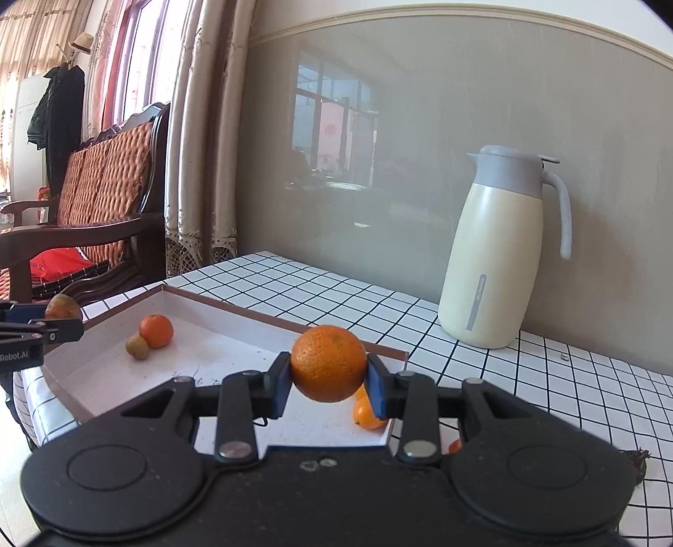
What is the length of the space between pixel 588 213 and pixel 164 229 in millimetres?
956

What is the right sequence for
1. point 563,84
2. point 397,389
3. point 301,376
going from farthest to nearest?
point 563,84
point 301,376
point 397,389

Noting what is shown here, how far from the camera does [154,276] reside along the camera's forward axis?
2.607ft

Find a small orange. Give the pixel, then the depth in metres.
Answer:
(157, 331), 0.319 metres

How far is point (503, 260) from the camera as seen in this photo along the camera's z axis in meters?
0.351

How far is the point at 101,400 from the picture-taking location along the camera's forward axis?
23.2 centimetres

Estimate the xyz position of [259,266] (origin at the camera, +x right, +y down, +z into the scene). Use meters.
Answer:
(-0.141, -0.038, 0.623)

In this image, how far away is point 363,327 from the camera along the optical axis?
0.436 m

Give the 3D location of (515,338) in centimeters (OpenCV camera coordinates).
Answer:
(29.2, 8.2, 42.5)

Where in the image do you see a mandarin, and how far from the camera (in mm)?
(328, 363), 123 mm

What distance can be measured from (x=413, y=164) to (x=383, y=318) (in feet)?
0.907

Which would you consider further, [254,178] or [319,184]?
[254,178]

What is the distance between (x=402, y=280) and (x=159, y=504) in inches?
22.38

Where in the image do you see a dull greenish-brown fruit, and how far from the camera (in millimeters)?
[136, 347], 294 millimeters

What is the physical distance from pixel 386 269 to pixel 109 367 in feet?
1.605

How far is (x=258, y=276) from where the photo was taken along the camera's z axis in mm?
572

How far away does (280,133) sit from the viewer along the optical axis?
0.648m

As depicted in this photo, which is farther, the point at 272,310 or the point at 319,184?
the point at 319,184

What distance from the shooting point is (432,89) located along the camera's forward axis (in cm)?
45.1

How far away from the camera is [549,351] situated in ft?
1.283
